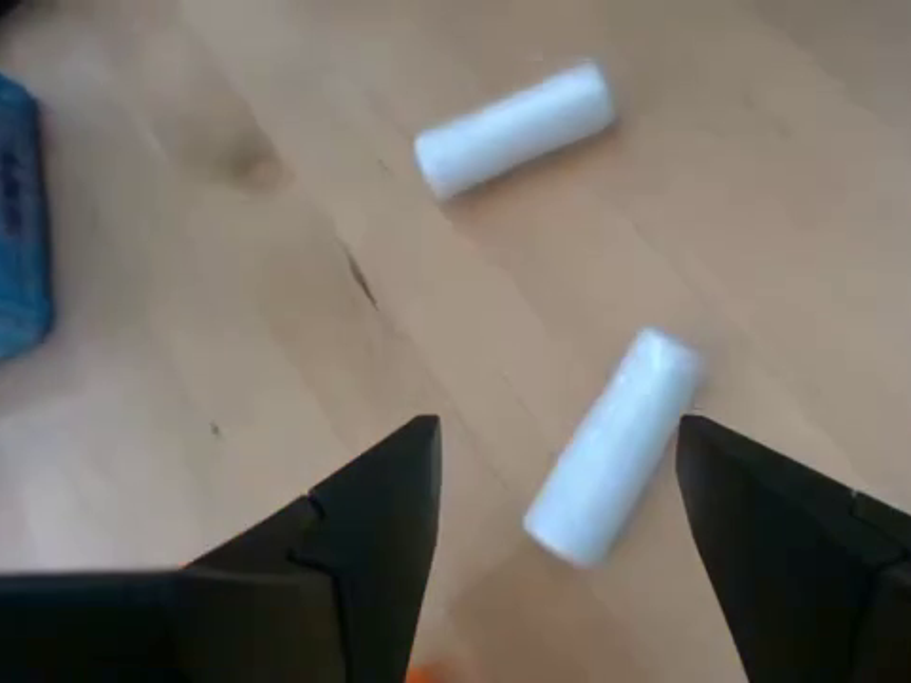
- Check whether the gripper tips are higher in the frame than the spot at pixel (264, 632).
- Yes.
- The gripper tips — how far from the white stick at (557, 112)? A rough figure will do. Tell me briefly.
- The white stick at (557, 112) sits 0.16 meters from the gripper's fingertips.
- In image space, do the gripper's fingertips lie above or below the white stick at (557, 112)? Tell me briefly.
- In the image, the gripper's fingertips are below the white stick at (557, 112).
